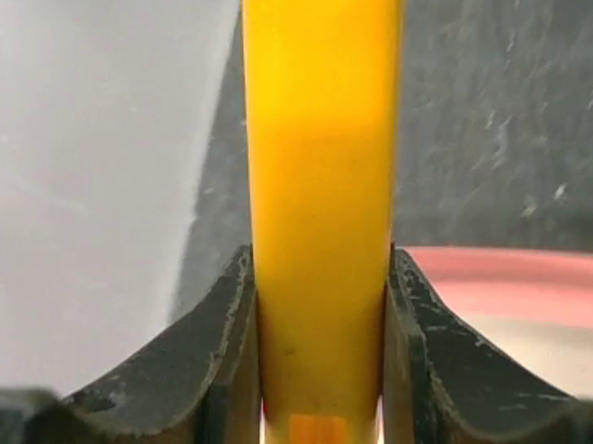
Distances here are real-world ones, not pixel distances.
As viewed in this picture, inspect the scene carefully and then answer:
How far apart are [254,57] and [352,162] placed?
0.021 meters

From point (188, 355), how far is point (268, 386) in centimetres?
3.9

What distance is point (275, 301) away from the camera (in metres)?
0.117

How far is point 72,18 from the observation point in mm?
582

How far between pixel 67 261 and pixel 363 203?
560mm

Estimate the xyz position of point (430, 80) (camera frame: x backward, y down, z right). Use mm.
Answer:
(-553, -113, 107)

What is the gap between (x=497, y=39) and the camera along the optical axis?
52.1cm

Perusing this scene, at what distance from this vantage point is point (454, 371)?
84mm

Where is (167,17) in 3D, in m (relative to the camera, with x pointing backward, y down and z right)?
(-0.650, -0.191, -0.119)

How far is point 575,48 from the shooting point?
1.587 feet

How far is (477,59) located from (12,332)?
437mm

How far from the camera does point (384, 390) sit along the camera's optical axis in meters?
0.124

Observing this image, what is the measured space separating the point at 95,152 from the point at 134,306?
15.7 cm

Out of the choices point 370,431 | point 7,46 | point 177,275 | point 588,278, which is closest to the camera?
point 370,431

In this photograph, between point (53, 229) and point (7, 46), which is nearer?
point (7, 46)

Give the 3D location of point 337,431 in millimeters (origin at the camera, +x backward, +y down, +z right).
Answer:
(-128, 37, 7)

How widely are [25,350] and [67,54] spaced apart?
0.250m

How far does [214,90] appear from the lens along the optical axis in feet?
2.314

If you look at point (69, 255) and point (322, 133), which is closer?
point (322, 133)

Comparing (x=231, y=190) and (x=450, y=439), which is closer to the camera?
(x=450, y=439)

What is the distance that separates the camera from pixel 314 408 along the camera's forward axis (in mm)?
126

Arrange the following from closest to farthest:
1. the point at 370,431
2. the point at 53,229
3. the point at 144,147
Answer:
the point at 370,431 < the point at 53,229 < the point at 144,147

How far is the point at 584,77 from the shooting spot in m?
0.479
